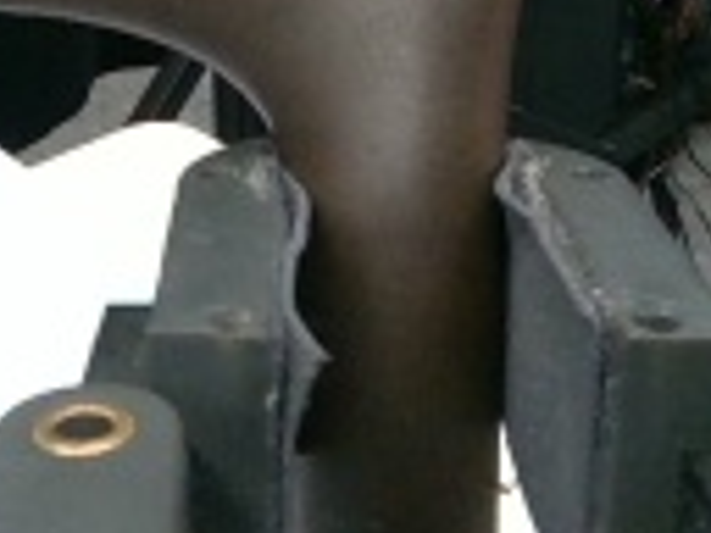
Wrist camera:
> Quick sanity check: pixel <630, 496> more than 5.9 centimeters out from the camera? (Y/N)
Y
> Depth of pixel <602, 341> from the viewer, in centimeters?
approximately 7.7 centimeters
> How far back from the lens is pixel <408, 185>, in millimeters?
approximately 97 millimeters
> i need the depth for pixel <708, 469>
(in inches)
approximately 3.0 inches
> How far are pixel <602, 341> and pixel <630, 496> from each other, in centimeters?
approximately 1.0 centimeters
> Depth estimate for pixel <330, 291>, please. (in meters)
approximately 0.100 meters
